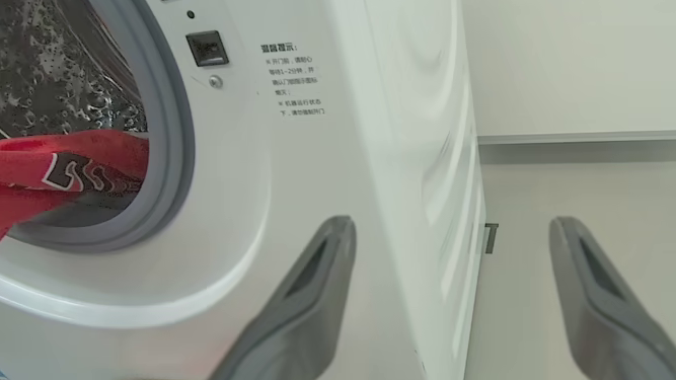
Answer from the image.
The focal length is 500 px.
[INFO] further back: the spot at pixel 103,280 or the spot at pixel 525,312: The spot at pixel 525,312.
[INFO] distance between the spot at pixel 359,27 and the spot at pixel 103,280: 354 millimeters.
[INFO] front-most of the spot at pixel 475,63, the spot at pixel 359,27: The spot at pixel 359,27.
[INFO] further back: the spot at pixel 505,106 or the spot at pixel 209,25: The spot at pixel 505,106.
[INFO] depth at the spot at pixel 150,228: 445 millimeters.
